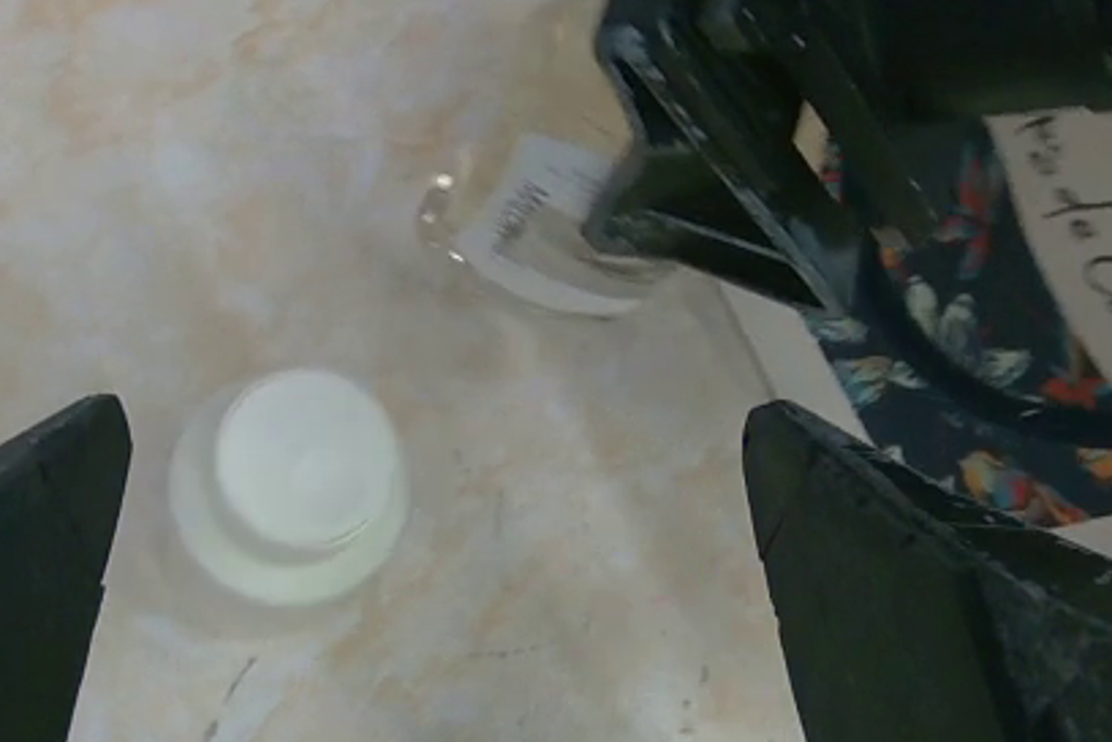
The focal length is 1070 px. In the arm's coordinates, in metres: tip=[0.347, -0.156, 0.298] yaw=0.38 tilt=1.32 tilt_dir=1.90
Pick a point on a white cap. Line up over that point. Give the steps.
White cap: pixel (286, 482)
Where the gripper would land: (329, 610)
Offset right in the image ≈ -0.015 m
Offset up in the image ≈ 0.024 m
Image right, in the arm's axes = (cos(yaw), sin(yaw)) = (cos(0.38), sin(0.38)) = (0.929, 0.371)
Image up, in the arm's axes = (-sin(yaw), cos(yaw)) = (-0.371, 0.929)
Move = offset right × image right + offset up × image up = -0.015 × (0.929, 0.371) + 0.024 × (-0.371, 0.929) = (-0.023, 0.017) m
New position = tip + move = (0.347, -0.156) + (-0.023, 0.017) = (0.324, -0.139) m
Length of the move = √((-0.023)² + 0.017²) = 0.029 m
Already lined up (within 0.02 m)? 0.029 ≥ 0.02, so no
